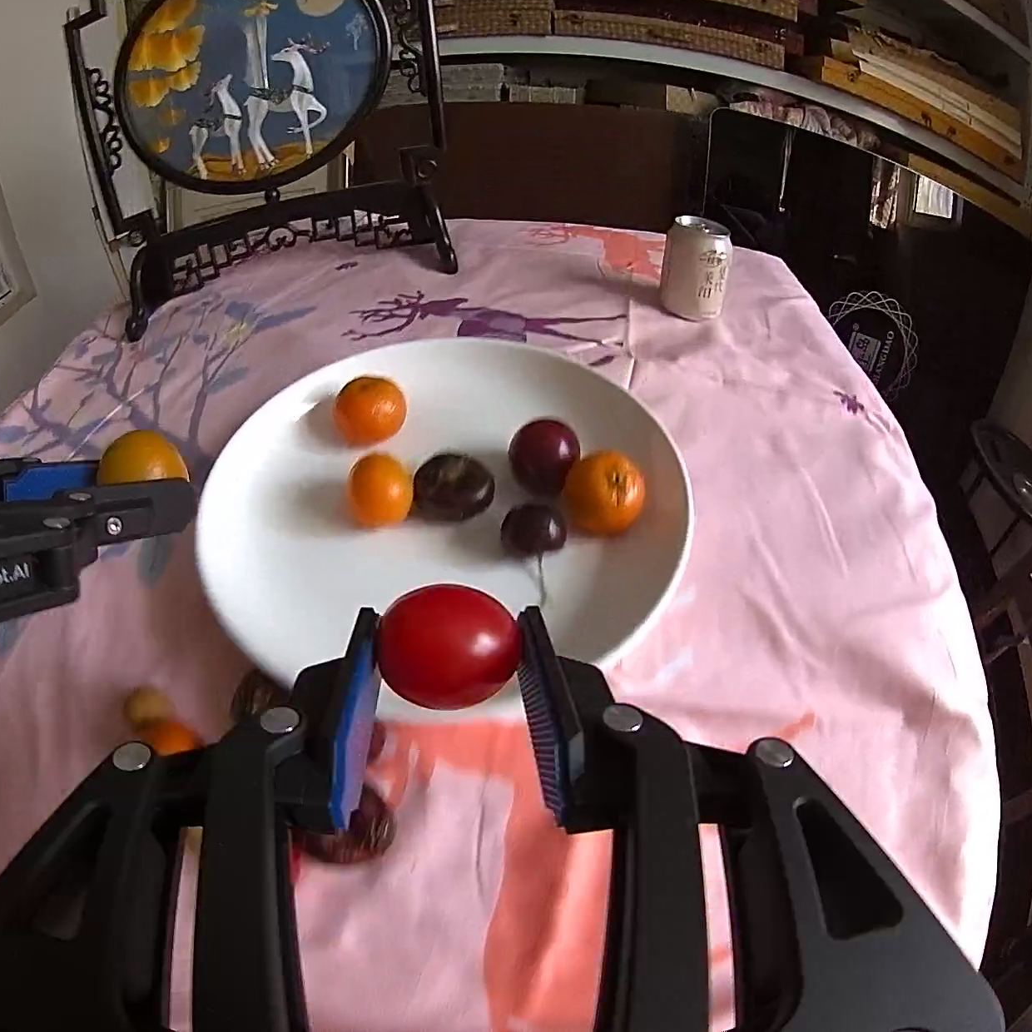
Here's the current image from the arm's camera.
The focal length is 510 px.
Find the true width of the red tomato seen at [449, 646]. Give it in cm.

3.1

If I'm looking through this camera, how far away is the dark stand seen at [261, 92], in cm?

39.2

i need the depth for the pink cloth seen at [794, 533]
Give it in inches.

9.7

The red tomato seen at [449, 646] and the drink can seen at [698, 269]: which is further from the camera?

drink can

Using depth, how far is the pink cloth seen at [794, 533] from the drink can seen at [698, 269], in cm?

26.3

